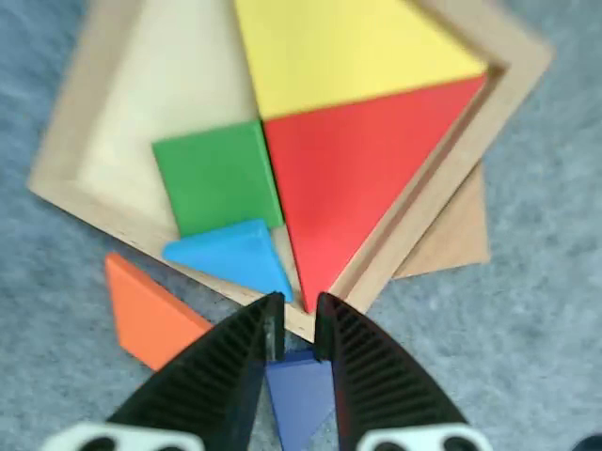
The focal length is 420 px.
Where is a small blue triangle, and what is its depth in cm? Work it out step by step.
Pixel: (234, 256)
Endpoints: (226, 279), (246, 221)
Apparent span = √((246 - 226)² + (279 - 221)²) = 61 px
Physical span ≈ 2.1 cm
Distance = focal length × physical span / apparent span = 420 × 2.1 / 61 = 14.5 cm
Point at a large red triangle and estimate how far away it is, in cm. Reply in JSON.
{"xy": [357, 179], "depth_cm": 13.6}
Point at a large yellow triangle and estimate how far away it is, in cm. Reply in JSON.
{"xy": [347, 47], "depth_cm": 12.3}
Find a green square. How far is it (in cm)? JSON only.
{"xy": [216, 179], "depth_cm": 13.6}
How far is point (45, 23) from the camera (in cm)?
12.9
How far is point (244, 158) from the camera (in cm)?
13.4
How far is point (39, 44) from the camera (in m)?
0.132
